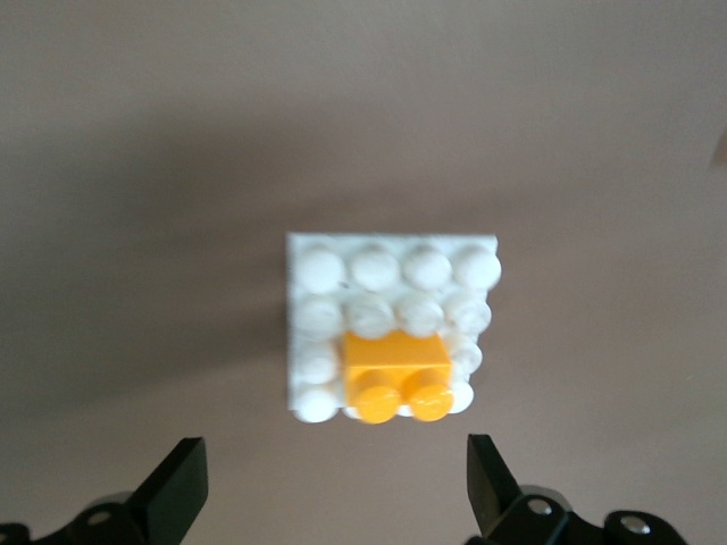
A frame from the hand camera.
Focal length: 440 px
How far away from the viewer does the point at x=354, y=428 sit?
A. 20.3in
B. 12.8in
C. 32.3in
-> B. 12.8in
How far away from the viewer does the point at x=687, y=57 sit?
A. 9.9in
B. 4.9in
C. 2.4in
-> A. 9.9in
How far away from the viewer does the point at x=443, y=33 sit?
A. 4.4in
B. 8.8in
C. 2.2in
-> B. 8.8in
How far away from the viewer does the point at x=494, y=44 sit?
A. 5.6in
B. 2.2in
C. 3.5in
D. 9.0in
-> D. 9.0in
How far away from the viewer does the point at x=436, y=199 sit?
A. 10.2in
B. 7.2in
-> A. 10.2in
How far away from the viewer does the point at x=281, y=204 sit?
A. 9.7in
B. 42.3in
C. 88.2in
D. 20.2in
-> A. 9.7in
